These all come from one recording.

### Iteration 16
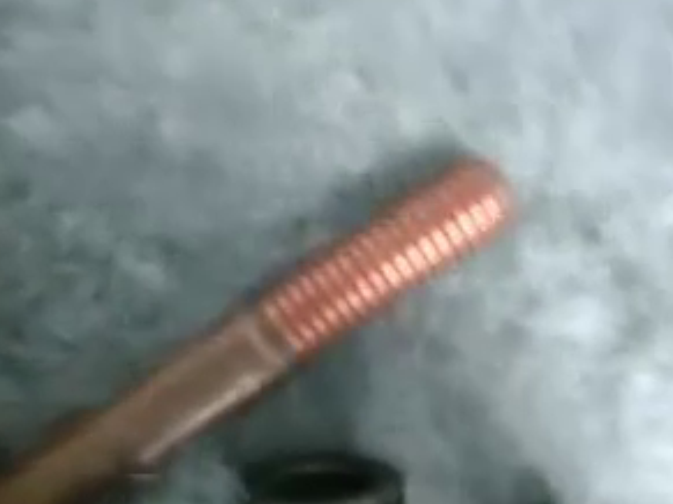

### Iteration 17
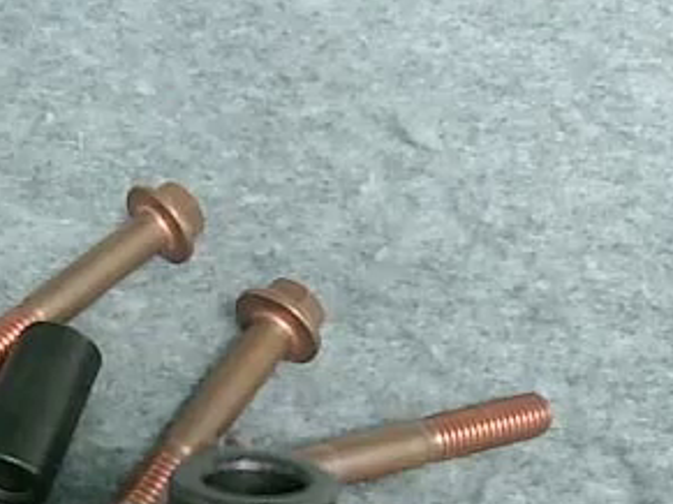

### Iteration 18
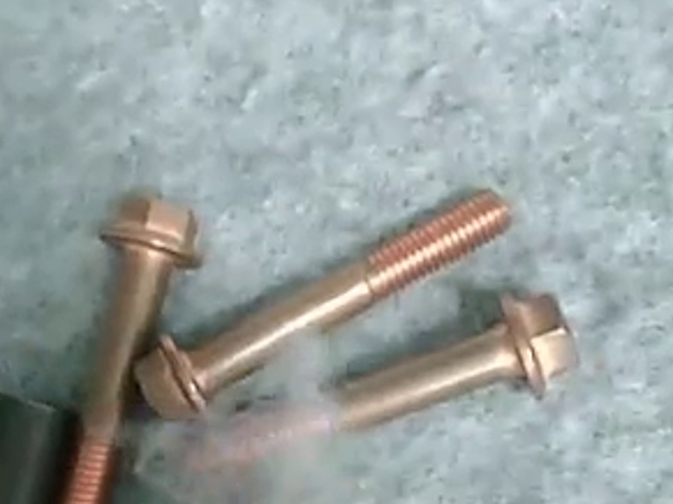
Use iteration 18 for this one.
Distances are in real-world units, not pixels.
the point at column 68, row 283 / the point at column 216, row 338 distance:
3.5 cm
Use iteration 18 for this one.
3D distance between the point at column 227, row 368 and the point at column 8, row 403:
4.1 cm
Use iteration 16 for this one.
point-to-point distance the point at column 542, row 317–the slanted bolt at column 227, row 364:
3.7 cm
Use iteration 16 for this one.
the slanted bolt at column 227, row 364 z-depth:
11.6 cm
